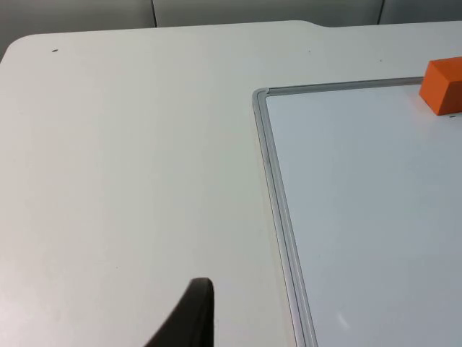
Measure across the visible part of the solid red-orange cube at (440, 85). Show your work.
Physical size ≈ 6.6 cm
Opposite edges: (440, 60), (440, 114)
Apparent size = 114 − 60 = 54 px
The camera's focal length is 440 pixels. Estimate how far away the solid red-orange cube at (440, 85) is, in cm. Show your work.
Depth = focal length × physical size / apparent size = 440 × 6.6 / 54 = 53.8 cm
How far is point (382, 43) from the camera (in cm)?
69.3
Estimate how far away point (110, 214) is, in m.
0.480
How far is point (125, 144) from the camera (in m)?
0.552
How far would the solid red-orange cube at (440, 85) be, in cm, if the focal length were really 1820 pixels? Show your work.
Depth = focal length × physical size / apparent size = 1820 × 6.6 / 54 = 222.4 cm
